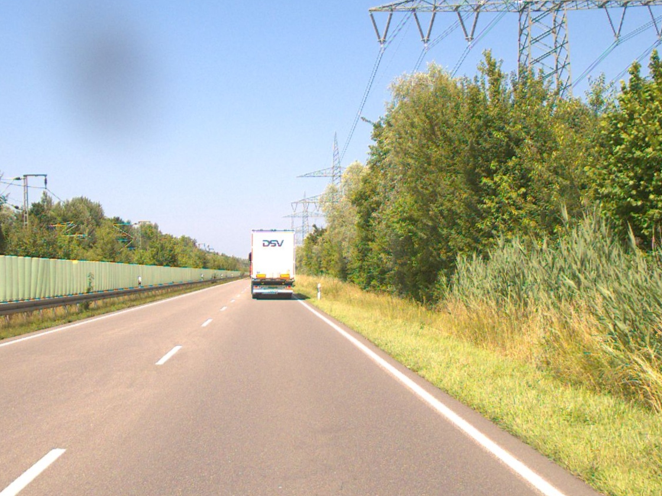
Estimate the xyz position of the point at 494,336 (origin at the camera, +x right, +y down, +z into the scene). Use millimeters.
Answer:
(3169, 1631, 18648)

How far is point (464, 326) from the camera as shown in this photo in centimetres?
2127

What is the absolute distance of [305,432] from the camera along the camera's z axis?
355 inches

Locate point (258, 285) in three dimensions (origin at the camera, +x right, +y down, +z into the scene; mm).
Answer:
(-4192, 2058, 55165)

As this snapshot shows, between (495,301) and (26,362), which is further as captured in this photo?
(495,301)

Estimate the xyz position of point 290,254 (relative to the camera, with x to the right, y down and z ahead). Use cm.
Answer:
(-237, 35, 5524)

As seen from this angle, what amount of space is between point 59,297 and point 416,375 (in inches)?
768

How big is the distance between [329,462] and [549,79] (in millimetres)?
27023

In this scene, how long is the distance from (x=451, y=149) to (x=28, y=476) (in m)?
32.2

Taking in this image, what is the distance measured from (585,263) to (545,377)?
5.44ft

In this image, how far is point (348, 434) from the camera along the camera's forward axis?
8979mm

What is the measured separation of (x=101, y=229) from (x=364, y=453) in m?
58.6

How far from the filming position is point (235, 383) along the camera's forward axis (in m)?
13.0

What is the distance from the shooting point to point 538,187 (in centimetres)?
2899

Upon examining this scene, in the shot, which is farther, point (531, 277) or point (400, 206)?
point (400, 206)

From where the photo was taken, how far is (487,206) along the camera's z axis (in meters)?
32.1

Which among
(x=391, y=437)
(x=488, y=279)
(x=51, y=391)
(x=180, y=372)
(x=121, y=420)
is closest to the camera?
(x=391, y=437)

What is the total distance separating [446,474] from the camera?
726 cm

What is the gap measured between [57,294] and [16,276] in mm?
5144

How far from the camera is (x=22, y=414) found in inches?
397

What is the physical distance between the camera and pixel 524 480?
7124 millimetres

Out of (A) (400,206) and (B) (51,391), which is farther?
(A) (400,206)

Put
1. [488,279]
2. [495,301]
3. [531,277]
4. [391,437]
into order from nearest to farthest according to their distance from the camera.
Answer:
[391,437] → [531,277] → [495,301] → [488,279]
